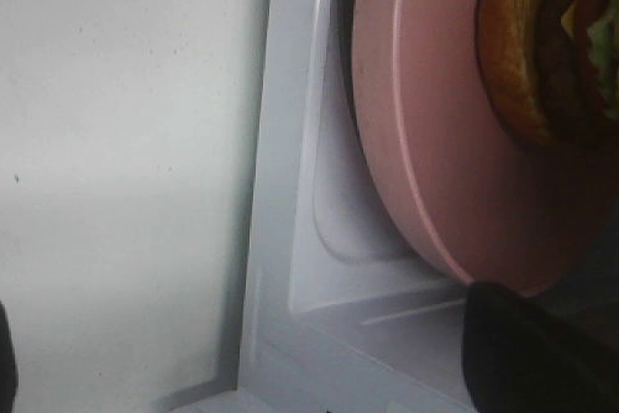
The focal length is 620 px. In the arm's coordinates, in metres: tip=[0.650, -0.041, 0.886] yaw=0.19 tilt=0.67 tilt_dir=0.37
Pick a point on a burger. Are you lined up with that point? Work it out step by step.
Burger: at (549, 6)
Spot straight below the gripper: (9, 196)
Error right in the image ≈ 0.173 m
Error up in the image ≈ 0.063 m
Image right, in the arm's axes = (cos(yaw), sin(yaw)) = (cos(0.19), sin(0.19)) = (0.982, 0.189)
Image up, in the arm's axes = (-sin(yaw), cos(yaw)) = (-0.189, 0.982)
Move = error right × image right + error up × image up = 0.173 × (0.982, 0.189) + 0.063 × (-0.189, 0.982) = (0.158, 0.095) m
Goal = tip + move = (0.650, -0.041) + (0.158, 0.095) = (0.808, 0.054) m
Length of the move = √(0.158² + 0.095²) = 0.184 m
Lined up (within 0.02 m)? 0.184 ≥ 0.02, so no
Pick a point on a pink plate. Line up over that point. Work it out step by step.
Pink plate: at (489, 207)
Spot straight below the gripper: (9, 196)
Error right in the image ≈ 0.188 m
Error up in the image ≈ -0.022 m
Image right, in the arm's axes = (cos(yaw), sin(yaw)) = (cos(0.19), sin(0.19)) = (0.982, 0.189)
Image up, in the arm's axes = (-sin(yaw), cos(yaw)) = (-0.189, 0.982)
Move = error right × image right + error up × image up = 0.188 × (0.982, 0.189) + (-0.022) × (-0.189, 0.982) = (0.189, 0.014) m
Goal = tip + move = (0.650, -0.041) + (0.189, 0.014) = (0.839, -0.027) m
Length of the move = √(0.189² + 0.014²) = 0.190 m
Already lined up (within 0.02 m)? 0.190 ≥ 0.02, so no
